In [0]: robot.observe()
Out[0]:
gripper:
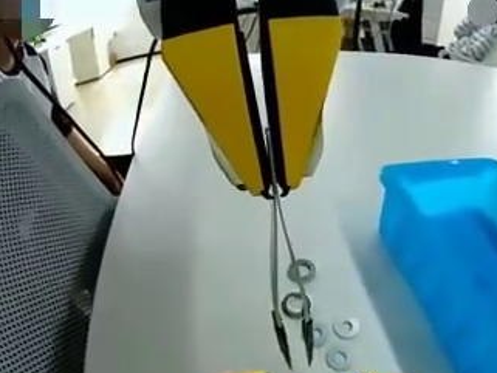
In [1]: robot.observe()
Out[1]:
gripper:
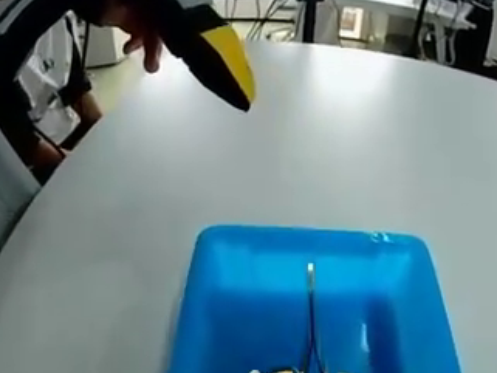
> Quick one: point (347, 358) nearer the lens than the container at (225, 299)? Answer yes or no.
yes
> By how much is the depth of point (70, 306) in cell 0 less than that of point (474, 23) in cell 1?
135.5 cm
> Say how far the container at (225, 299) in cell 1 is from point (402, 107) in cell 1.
36.1 cm
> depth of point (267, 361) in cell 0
16.1 cm
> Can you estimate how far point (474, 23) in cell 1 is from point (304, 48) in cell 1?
180.5 cm
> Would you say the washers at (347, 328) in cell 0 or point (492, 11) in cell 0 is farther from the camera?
point (492, 11) in cell 0
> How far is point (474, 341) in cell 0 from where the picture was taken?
11.8 cm
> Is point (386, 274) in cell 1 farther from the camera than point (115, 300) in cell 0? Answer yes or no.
no
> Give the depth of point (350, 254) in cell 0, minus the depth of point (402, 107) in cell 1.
-19.0 cm
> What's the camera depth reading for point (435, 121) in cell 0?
39.2 cm
